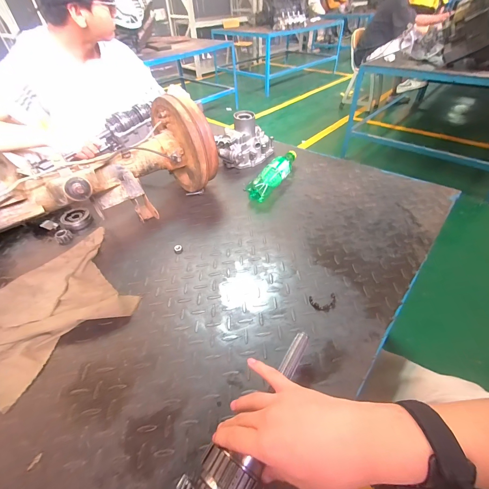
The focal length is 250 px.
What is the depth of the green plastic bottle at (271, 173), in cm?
72.3
